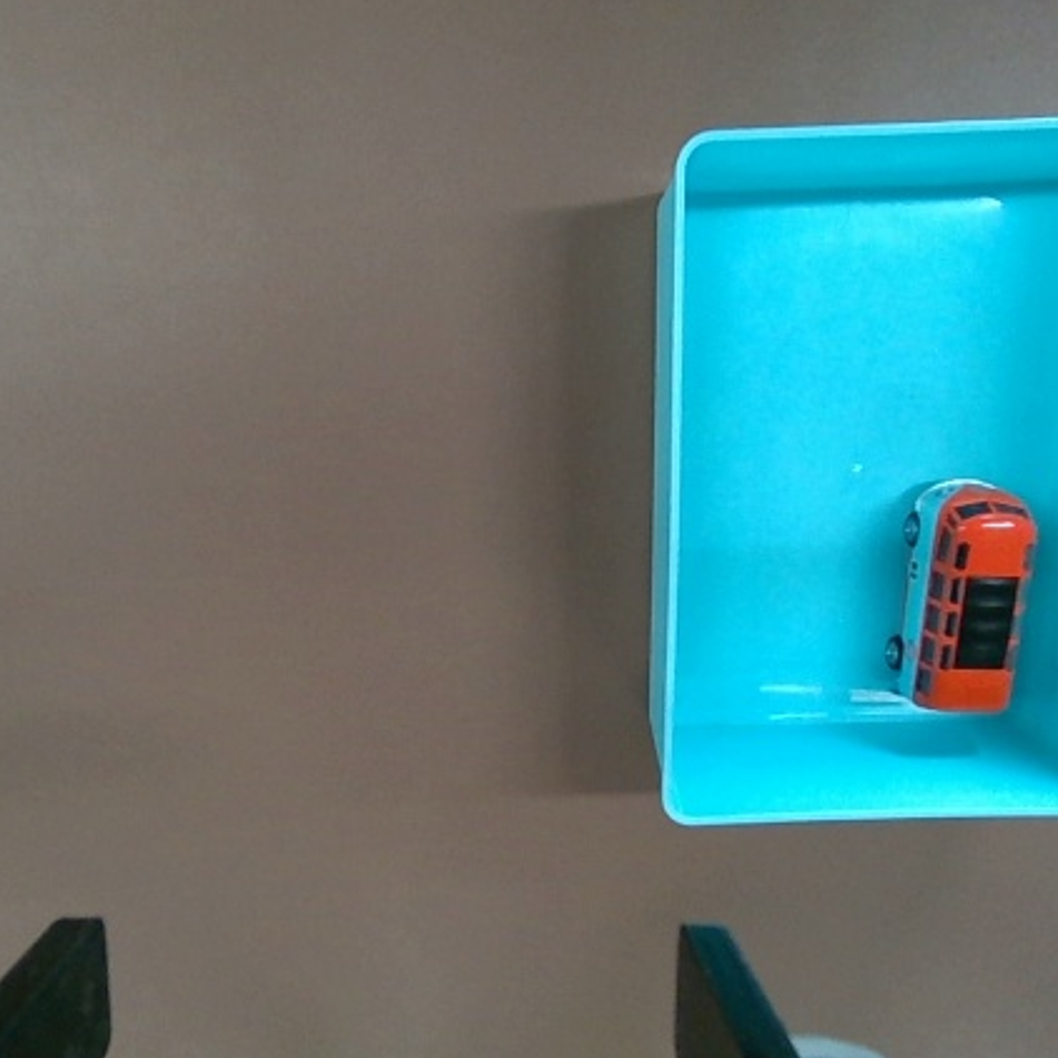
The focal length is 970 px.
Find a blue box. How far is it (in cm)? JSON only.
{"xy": [901, 307], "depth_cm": 51.4}
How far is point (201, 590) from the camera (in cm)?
56.2
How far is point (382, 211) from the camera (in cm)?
50.7
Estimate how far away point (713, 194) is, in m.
0.497
